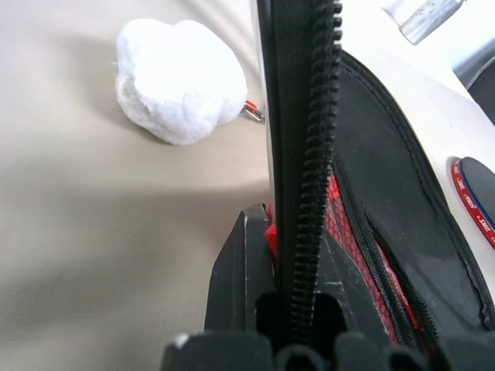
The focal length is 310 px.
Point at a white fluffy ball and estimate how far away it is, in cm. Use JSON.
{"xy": [177, 93], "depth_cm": 14.1}
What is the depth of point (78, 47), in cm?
16.5
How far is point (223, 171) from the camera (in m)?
0.170
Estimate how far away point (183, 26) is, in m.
0.155
